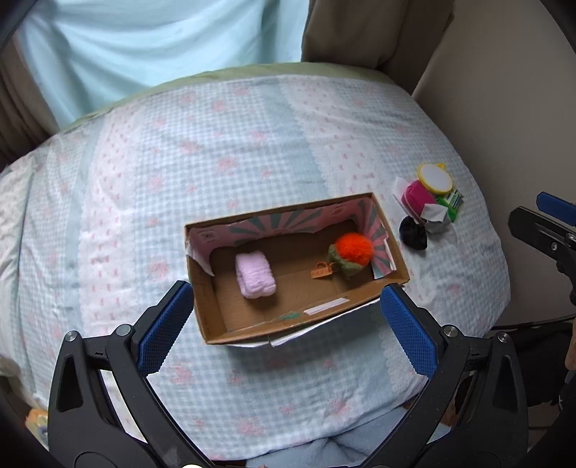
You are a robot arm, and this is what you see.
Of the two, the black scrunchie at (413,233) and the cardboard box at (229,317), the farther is the black scrunchie.
